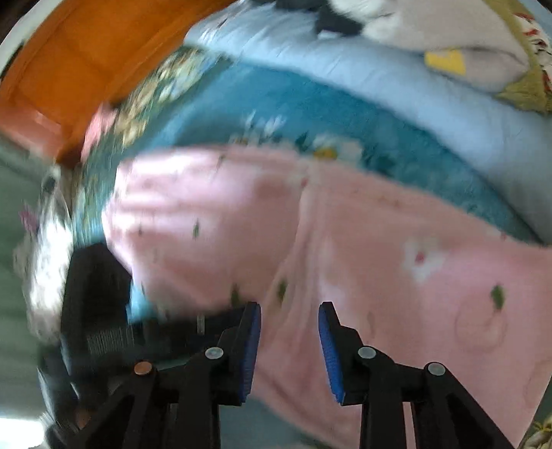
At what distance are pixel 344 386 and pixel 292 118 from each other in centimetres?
30.5

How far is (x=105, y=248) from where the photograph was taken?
0.478ft

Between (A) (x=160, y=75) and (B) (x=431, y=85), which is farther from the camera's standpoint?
(A) (x=160, y=75)

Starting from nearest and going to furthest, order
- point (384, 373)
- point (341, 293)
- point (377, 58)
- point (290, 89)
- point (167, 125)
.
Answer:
point (384, 373) → point (341, 293) → point (377, 58) → point (290, 89) → point (167, 125)

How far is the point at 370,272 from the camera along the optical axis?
156mm

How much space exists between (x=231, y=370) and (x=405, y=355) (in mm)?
123

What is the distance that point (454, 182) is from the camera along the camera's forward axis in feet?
0.604

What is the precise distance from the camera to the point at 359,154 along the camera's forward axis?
0.779 ft

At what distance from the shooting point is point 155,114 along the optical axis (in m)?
0.484

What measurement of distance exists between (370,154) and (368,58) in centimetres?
13.7

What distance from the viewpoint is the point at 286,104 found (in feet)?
1.014

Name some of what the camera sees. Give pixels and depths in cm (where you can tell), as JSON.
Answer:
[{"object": "teal floral bed cover", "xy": [289, 99], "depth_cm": 31.1}, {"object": "orange wooden headboard", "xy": [96, 49]}]

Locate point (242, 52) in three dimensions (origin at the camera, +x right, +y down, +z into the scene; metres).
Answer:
(-0.071, -0.351, 0.385)

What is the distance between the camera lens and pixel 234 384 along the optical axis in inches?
2.48

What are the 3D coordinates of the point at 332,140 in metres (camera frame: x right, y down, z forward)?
(0.064, -0.098, 0.258)

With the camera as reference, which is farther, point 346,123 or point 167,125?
point 167,125

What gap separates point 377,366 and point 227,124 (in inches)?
14.37

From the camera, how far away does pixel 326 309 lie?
107 mm
